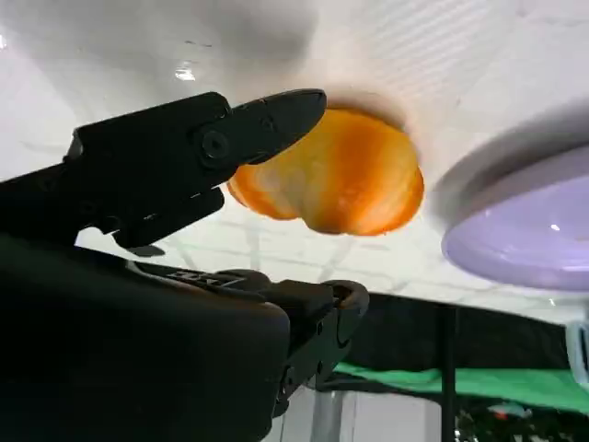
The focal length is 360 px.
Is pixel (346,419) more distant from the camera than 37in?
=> Yes.
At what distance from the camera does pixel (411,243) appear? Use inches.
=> 12.5in.
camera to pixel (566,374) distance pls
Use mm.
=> 717mm.
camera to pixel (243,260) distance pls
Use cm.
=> 44.7cm.
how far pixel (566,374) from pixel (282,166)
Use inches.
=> 33.3in.
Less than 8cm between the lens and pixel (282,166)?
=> No.
